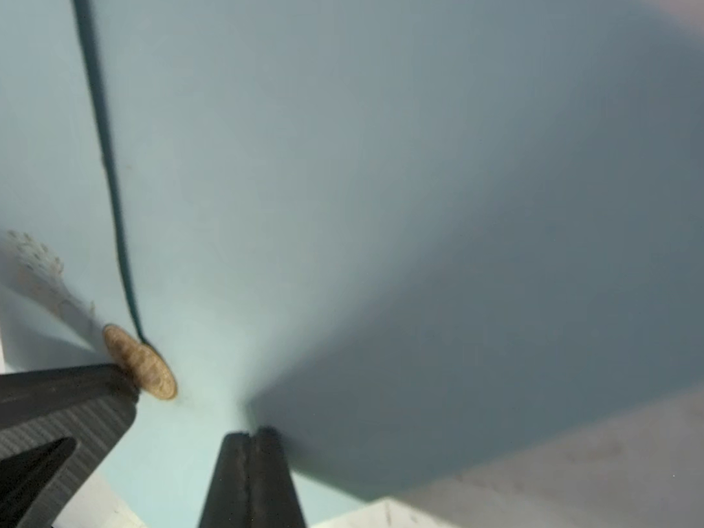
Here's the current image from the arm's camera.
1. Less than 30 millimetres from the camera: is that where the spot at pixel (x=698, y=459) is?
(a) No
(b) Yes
a
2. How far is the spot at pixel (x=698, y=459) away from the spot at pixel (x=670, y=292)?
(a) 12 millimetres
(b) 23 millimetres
b
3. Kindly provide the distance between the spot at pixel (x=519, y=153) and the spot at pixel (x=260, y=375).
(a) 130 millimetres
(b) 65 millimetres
b
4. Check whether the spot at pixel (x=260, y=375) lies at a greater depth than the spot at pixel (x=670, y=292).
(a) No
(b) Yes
b
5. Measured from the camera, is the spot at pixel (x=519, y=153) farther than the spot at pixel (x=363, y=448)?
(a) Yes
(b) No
b
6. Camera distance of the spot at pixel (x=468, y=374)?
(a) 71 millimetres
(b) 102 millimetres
a
